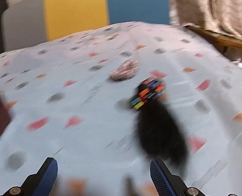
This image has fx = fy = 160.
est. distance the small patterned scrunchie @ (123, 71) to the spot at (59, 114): 16.8 centimeters.
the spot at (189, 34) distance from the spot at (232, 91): 57.2 centimeters.
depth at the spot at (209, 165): 16.2 centimeters.
